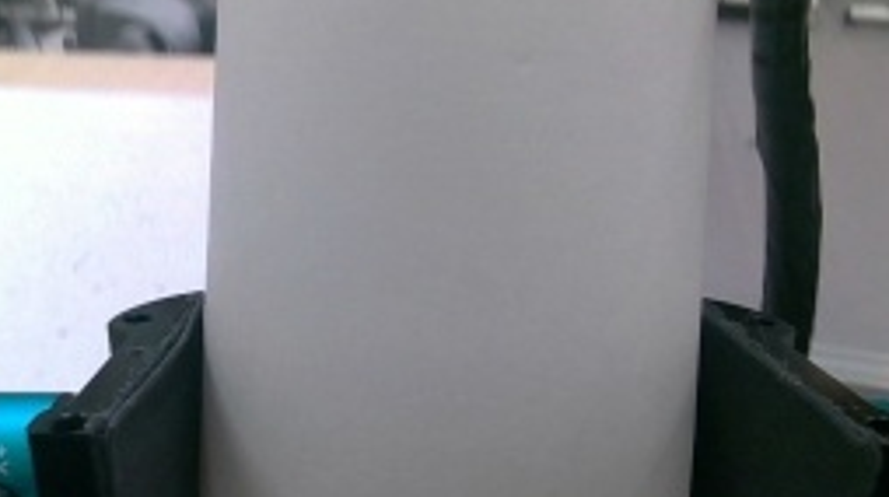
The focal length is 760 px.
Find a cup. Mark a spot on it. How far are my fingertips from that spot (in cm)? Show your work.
Where the fingertips would meet: at (436, 389), depth ≈ 11.4 cm
Cup: at (453, 271), depth ≈ 7.6 cm
Forward = object depth − fingertip depth = 7.6 − 11.4 = -3.8 cm
Right of the fingertips ≈ -0.1 cm
Down from the fingertips ≈ -1.4 cm
Distance = √(forward² + right² + down²) = √((-3.8)² + (-0.1)² + (-1.4)²) = 4.1 cm
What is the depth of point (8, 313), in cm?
30.4
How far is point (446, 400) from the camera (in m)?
0.078
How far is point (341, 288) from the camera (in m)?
0.079
